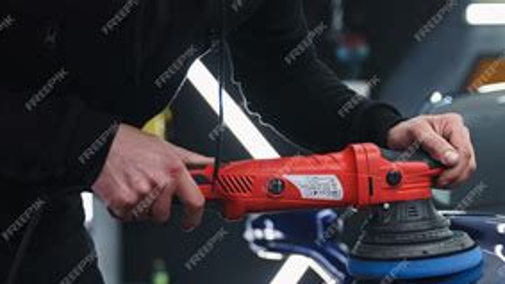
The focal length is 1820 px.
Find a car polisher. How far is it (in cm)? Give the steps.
Location: (355, 186)
Edge pixels: (195, 168), (477, 247)
Apparent span = sqrt((477 - 195)^2 + (247 - 168)^2) = 293 px
Physical span ≈ 34.5 cm
Distance from the camera = focal length * physical span / apparent span = 1820 * 34.5 / 293 = 214.3 cm
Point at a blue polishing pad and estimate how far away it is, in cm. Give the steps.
Location: (416, 265)
Edge pixels: (348, 272), (482, 259)
Apparent span = sqrt((482 - 348)^2 + (272 - 259)^2) = 135 px
Physical span ≈ 15.8 cm
Distance from the camera = focal length * physical span / apparent span = 1820 * 15.8 / 135 = 213.0 cm
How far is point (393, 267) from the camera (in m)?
2.156
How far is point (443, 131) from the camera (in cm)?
233.7
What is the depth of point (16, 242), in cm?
212.8
